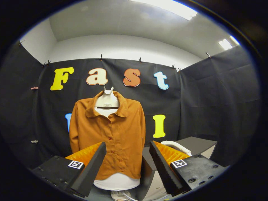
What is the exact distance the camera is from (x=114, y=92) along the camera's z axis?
551mm

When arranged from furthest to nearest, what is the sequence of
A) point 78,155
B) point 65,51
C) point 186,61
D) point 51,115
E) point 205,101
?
1. point 186,61
2. point 65,51
3. point 205,101
4. point 51,115
5. point 78,155

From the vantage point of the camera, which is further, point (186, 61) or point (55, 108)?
point (186, 61)

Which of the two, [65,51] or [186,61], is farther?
[186,61]

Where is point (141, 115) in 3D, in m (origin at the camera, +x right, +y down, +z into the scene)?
(0.048, 0.102, 0.538)

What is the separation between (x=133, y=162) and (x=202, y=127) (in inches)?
39.09

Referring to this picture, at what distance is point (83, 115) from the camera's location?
1.384ft

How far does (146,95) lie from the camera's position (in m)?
1.074

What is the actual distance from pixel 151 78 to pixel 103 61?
2.141 ft

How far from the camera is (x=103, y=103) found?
48.5 cm

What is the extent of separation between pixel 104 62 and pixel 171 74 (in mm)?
967

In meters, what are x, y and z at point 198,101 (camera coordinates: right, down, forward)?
(0.861, 0.012, 0.989)

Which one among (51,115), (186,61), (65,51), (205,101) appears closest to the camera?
(51,115)

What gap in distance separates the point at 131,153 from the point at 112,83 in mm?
798

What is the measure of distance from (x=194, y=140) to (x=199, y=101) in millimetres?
650

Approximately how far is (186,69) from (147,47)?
0.960 metres

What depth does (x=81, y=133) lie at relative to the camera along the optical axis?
383 millimetres

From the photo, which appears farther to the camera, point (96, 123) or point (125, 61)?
point (125, 61)

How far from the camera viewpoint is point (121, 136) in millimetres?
453

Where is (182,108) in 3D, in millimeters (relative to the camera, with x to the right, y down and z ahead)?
(691, 123, 1177)

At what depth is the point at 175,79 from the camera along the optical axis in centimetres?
125.4

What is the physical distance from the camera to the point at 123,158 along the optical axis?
407 mm

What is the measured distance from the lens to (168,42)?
191.5 centimetres
